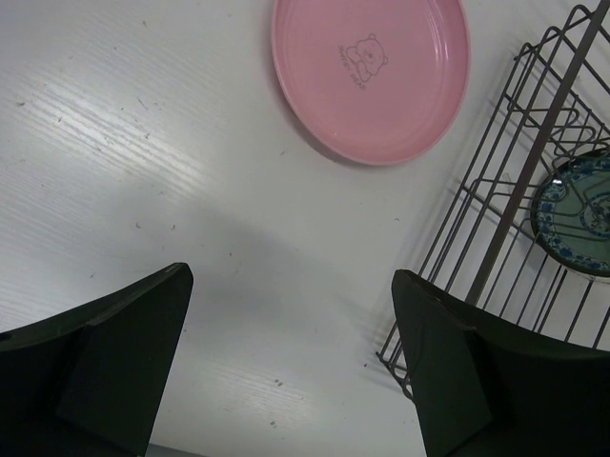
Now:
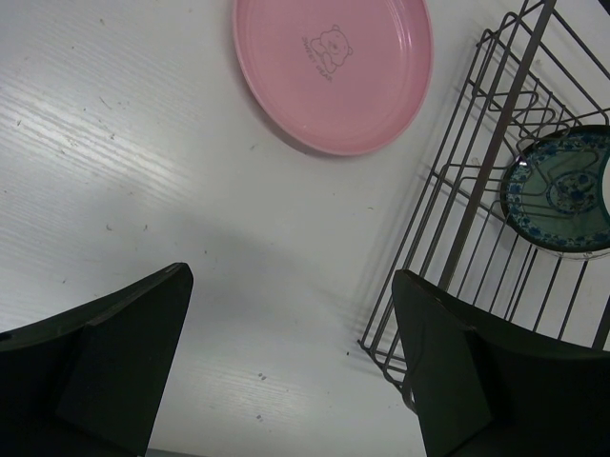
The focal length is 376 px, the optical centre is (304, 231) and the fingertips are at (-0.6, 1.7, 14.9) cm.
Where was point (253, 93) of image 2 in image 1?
[287, 99]
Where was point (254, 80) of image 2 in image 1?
[289, 86]
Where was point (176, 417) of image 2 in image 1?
[191, 418]
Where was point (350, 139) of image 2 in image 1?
[380, 149]
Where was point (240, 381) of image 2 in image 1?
[256, 385]
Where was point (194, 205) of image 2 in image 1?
[221, 206]
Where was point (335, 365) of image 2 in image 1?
[352, 376]
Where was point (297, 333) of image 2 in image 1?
[316, 341]
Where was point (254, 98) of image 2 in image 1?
[287, 104]
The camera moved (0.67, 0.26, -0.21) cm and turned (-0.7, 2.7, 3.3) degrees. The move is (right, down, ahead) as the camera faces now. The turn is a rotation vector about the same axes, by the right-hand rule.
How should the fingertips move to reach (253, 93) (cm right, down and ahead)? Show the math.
Same point in image 1: (287, 99)
Lens distortion: small
Corrected for the turn = (287, 99) rotated by (0.7, -2.7, -3.3) degrees = (261, 95)
Shift in x = 261 − 253 = 8 px, too small to triangulate
Depth ≈ 29.7 cm
Right of the camera = (x − centre x) × depth / focal length = (253 − 304) × 29.7 / 376 = -4.0 cm
Down from the camera = (y − centre y) × depth / focal length = (93 − 231) × 29.7 / 376 = -10.9 cm
From the fingertips = (right, down, depth) − fingertips = (-4.0, -10.9, 29.7) − (-0.6, 1.7, 14.9) = (-3.4, -12.6, 14.8) cm
If I closed now, would that point be between the fingertips? no
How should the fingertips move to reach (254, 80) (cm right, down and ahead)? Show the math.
Same point in image 1: (289, 86)
Lens distortion: small
Corrected for the turn = (289, 86) rotated by (0.7, -2.7, -3.3) degrees = (263, 82)
Shift in x = 263 − 254 = 9 px, too small to triangulate
Depth ≈ 30.2 cm
Right of the camera ≈ -4.0 cm
Down from the camera ≈ -12.3 cm
From the fingertips = (right, down, depth) − fingertips = (-4.0, -12.3, 30.2) − (-0.6, 1.7, 14.9) = (-3.4, -14.0, 15.3) cm
If I closed now, would that point be between the fingertips? no
